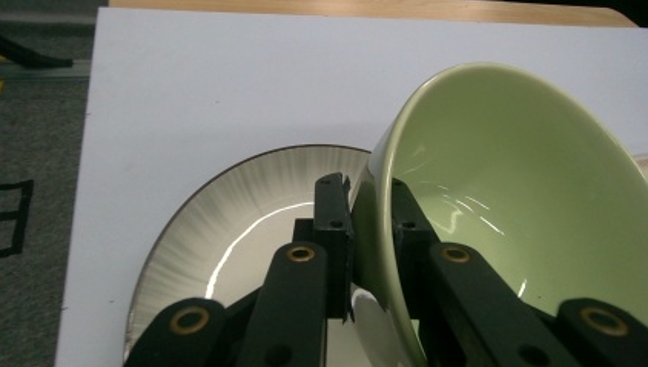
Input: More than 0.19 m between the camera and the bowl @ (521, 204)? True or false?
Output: false
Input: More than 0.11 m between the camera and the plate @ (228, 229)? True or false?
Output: true
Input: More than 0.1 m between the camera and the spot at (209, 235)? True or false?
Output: true
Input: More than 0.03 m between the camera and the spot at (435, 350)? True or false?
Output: true
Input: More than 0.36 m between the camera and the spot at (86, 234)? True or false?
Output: false
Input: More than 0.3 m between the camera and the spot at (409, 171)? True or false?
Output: false
